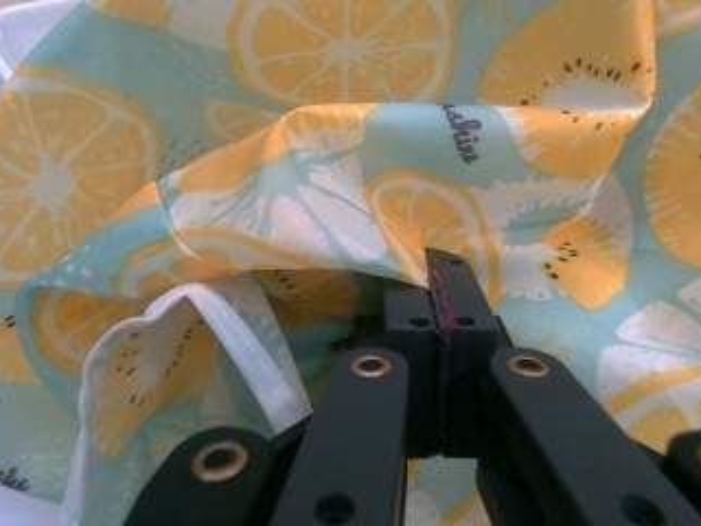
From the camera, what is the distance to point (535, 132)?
0.389ft

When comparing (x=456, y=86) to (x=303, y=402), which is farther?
(x=456, y=86)

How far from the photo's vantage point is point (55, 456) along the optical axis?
0.395 feet

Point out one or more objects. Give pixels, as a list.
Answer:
- bag (568,108)

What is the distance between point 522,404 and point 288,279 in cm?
5.4

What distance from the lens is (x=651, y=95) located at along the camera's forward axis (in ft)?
0.387

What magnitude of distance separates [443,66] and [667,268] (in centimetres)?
8.4

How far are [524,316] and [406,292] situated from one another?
0.151 ft

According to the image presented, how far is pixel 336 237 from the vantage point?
0.302 feet

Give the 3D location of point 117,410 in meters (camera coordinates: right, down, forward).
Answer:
(-0.044, 0.028, 0.093)

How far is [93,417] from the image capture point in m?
0.090

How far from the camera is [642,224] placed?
13.3 cm

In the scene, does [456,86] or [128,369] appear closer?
[128,369]

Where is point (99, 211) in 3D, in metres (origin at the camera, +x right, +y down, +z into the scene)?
(-0.067, -0.014, 0.131)

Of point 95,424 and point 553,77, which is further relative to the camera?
point 553,77

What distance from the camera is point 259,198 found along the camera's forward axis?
0.304ft

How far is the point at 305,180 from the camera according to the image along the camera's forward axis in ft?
0.313

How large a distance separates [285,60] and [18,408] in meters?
0.110
